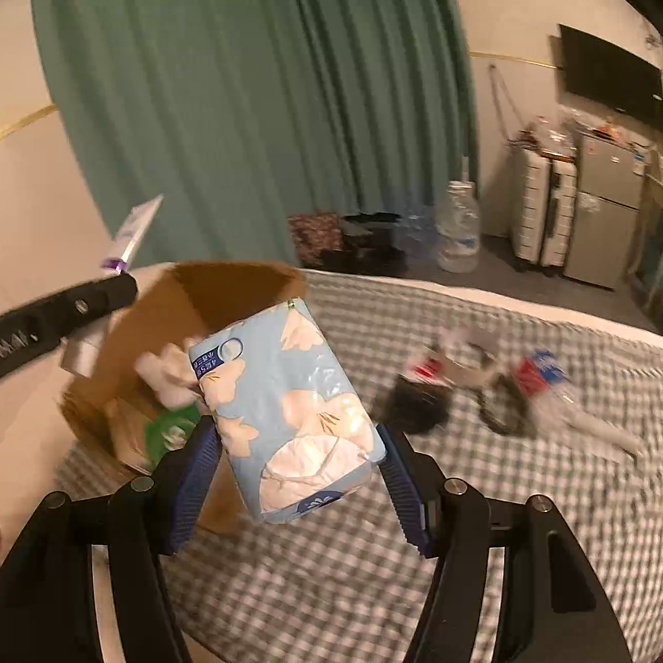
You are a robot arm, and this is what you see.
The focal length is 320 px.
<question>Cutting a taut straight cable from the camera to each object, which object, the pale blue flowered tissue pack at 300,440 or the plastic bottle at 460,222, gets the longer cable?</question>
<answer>The plastic bottle.</answer>
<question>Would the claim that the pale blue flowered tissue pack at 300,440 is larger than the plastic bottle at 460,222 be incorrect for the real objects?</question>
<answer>Yes.</answer>
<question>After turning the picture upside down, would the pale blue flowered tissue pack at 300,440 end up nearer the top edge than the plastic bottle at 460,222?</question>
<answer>Yes.</answer>
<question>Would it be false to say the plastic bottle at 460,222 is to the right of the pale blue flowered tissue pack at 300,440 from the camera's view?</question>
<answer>No.</answer>
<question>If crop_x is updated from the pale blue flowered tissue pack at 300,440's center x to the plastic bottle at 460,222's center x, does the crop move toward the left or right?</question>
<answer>Right.</answer>
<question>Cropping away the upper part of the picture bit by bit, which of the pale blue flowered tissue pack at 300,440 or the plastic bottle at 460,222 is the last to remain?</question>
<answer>The pale blue flowered tissue pack.</answer>
